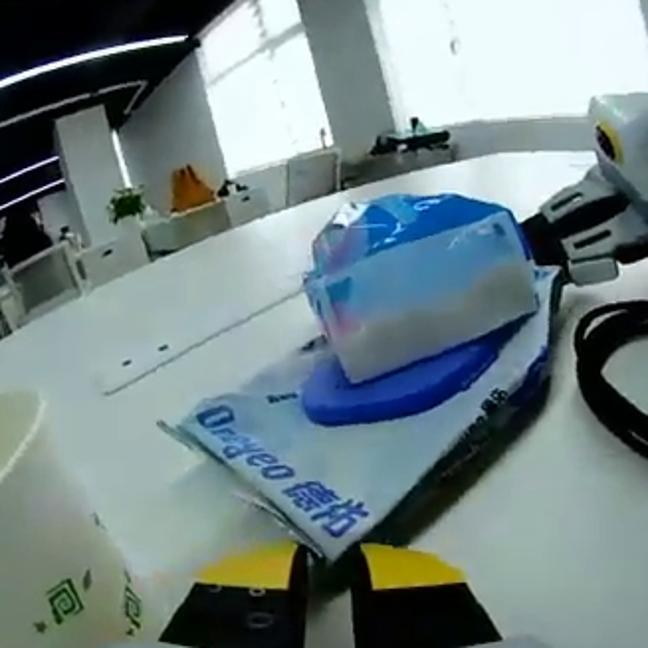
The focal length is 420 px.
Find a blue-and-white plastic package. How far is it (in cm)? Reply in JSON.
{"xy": [415, 274], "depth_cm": 17.7}
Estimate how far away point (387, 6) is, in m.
2.147
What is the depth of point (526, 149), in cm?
199.2
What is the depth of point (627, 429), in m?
0.127
